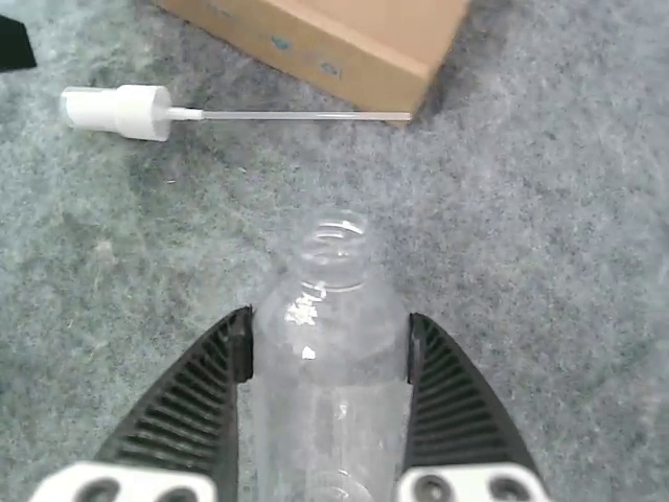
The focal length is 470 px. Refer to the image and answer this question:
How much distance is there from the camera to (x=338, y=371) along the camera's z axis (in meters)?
0.134

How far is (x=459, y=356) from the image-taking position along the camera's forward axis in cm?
11.4

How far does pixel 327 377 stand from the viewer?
0.134 m

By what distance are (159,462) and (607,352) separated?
0.210 metres

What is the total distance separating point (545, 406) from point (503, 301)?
0.167 ft

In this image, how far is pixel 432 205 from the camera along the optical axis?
0.223 meters

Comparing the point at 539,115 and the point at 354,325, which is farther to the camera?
the point at 539,115

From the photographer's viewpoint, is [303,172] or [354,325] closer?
[354,325]

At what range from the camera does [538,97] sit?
231 millimetres

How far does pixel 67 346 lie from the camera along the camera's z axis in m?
0.208

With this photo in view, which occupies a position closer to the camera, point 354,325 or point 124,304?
point 354,325

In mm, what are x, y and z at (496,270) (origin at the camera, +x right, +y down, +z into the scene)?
(71, 9, 223)

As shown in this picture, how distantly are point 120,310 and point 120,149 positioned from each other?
0.074 m

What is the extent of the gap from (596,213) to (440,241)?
0.077 metres

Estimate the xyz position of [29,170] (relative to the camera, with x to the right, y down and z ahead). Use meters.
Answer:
(-0.144, -0.037, 0.216)

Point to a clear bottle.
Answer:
(331, 267)

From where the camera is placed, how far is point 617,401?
0.719ft

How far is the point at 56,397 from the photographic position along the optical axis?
0.206 m
